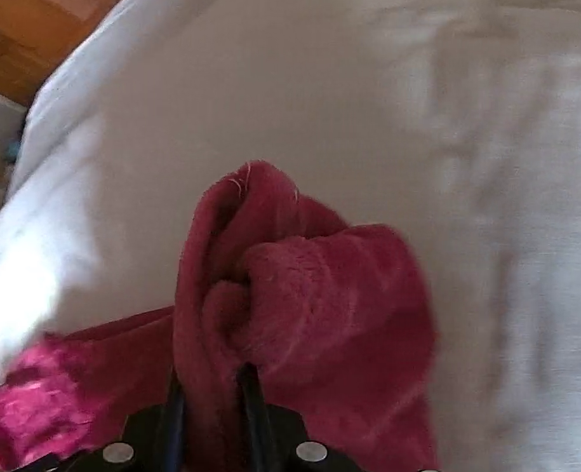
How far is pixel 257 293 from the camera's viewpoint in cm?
11.9

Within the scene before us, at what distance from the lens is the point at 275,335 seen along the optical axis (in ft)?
0.379

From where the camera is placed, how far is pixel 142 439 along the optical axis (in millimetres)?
78

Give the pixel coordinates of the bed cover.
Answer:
(436, 87)

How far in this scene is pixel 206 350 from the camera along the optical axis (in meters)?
0.108

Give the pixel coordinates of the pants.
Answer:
[315,297]

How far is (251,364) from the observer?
0.365 feet

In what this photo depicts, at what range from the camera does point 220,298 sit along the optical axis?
0.115m

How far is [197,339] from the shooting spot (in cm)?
10.9

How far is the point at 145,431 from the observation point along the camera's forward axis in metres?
0.081
